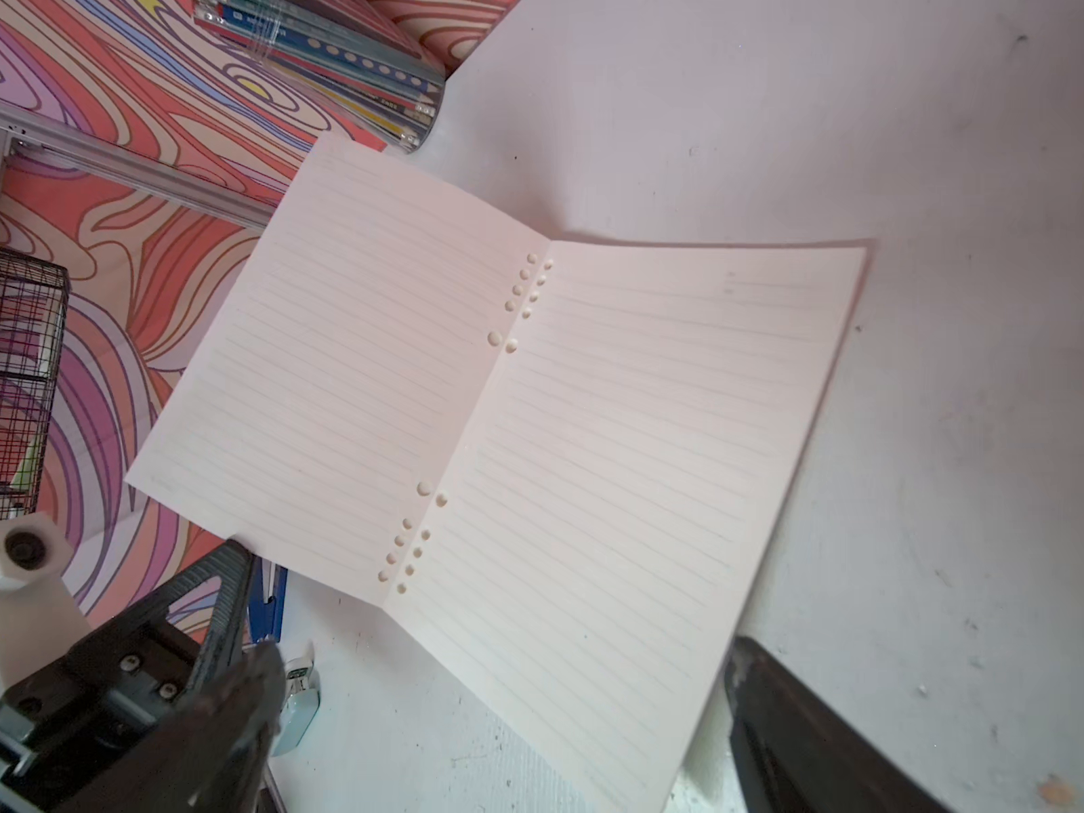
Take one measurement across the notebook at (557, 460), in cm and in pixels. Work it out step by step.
Physical span ≈ 28.8 cm
Edges: (212, 325), (766, 542)
Span in the image = √((766 - 212)² + (542 - 325)²) = 595 px
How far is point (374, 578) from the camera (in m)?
0.251
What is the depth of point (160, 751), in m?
0.066
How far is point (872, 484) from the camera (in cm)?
14.4
